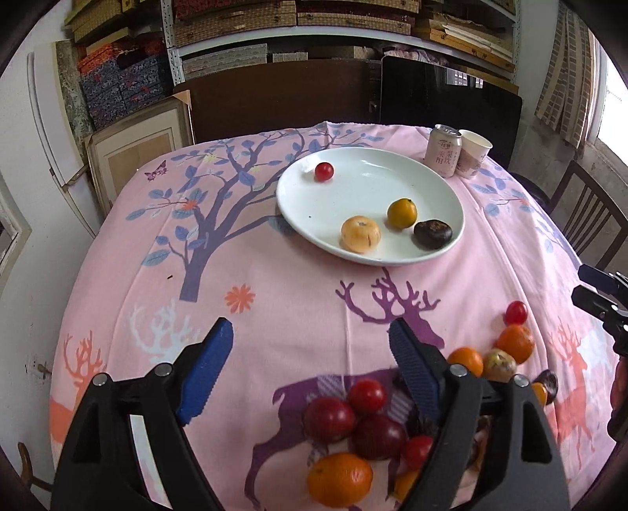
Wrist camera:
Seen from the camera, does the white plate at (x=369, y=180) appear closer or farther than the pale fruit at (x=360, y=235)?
farther
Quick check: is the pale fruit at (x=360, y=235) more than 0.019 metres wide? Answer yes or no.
yes
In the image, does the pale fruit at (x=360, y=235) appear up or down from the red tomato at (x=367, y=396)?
up
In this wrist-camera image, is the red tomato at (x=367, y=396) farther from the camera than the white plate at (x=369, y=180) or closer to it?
closer
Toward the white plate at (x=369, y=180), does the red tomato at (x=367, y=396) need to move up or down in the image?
up
